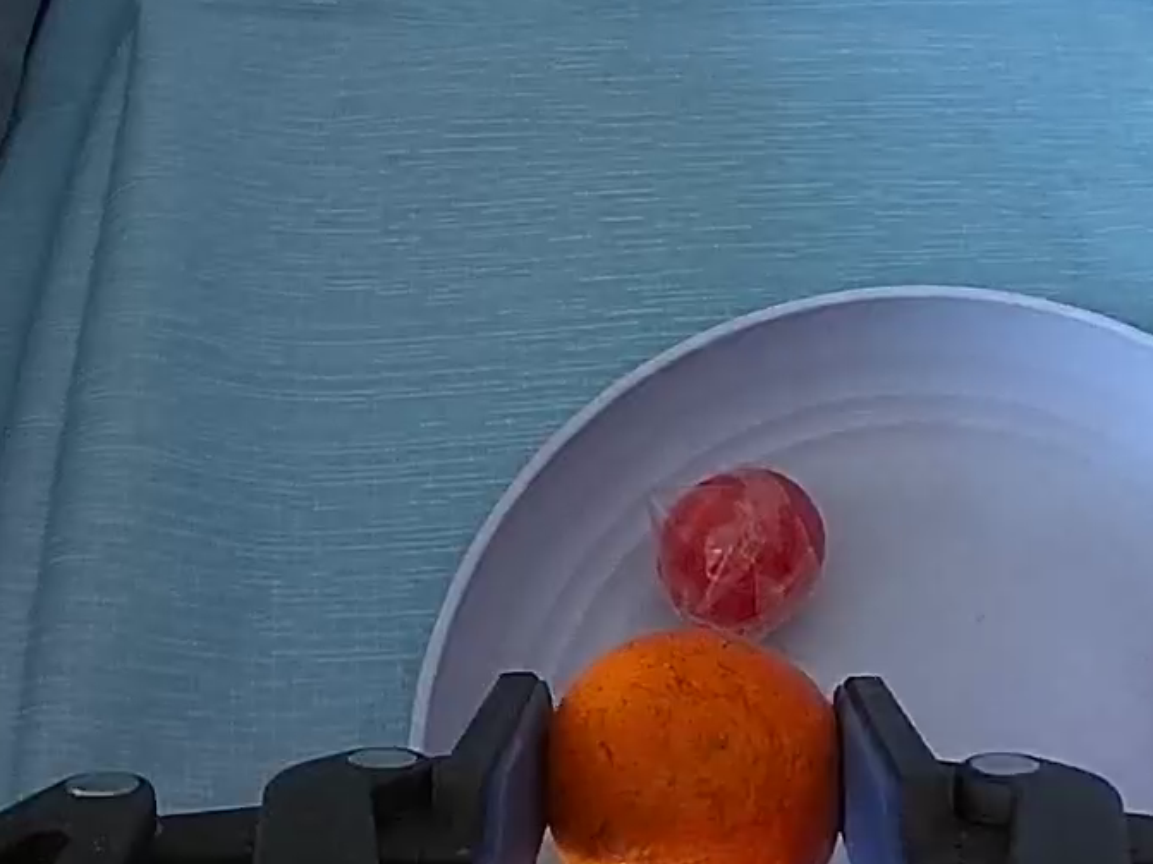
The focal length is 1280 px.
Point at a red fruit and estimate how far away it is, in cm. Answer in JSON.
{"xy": [741, 538], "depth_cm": 22.0}
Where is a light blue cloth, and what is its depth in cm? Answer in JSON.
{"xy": [550, 42], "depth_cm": 31.1}
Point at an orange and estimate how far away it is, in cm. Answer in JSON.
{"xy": [695, 770], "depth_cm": 12.7}
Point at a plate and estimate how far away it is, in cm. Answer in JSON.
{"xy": [1047, 498], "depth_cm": 24.5}
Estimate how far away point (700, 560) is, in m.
0.221
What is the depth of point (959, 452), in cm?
24.9
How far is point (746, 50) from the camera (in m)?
0.315
